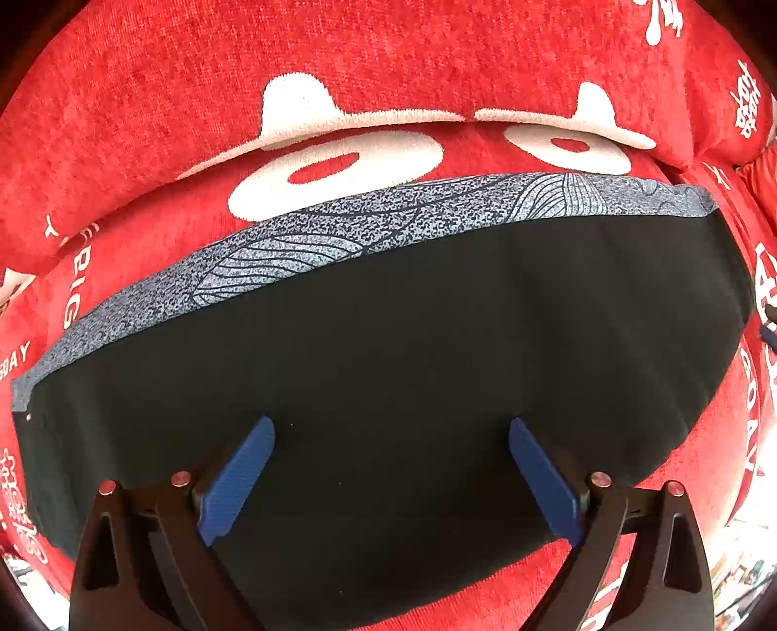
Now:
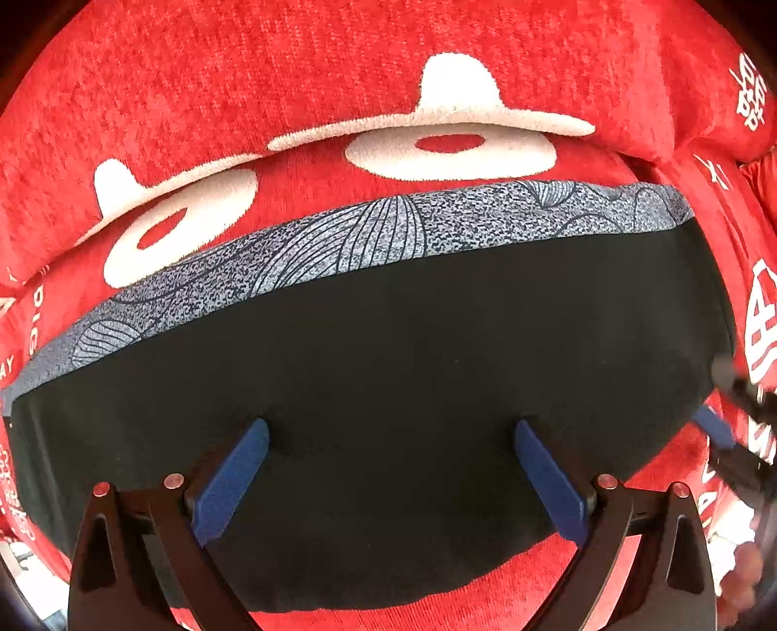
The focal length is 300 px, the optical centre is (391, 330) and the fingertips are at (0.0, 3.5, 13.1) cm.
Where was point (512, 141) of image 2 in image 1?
[605, 150]
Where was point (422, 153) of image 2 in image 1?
[558, 148]
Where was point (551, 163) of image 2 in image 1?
[628, 168]
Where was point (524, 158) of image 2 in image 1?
[614, 162]
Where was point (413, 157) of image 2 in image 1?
[555, 150]
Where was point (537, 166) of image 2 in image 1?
[621, 169]
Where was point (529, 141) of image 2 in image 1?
[613, 151]
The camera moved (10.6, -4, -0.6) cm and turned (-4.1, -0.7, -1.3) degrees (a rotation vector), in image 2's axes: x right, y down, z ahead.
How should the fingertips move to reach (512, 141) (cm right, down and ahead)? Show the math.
Same point in image 1: (605, 150)
Lens distortion: too large to triangulate
Depth by eye ≈ 14.2 cm
Right of the camera ≈ 7.2 cm
Down from the camera ≈ -11.2 cm
Offset = (right, down, depth) - fingertips = (7.2, -11.2, 14.2) - (0.0, 3.5, 13.1) = (7.2, -14.7, 1.1) cm
Would closing now pinch that exact spot? no
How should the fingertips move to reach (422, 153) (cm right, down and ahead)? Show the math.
Same point in image 1: (558, 148)
Lens distortion: too large to triangulate
Depth by eye ≈ 14.1 cm
Right of the camera ≈ 1.7 cm
Down from the camera ≈ -9.5 cm
Offset = (right, down, depth) - fingertips = (1.7, -9.5, 14.1) - (0.0, 3.5, 13.1) = (1.7, -13.0, 1.0) cm
Would closing now pinch that exact spot? no
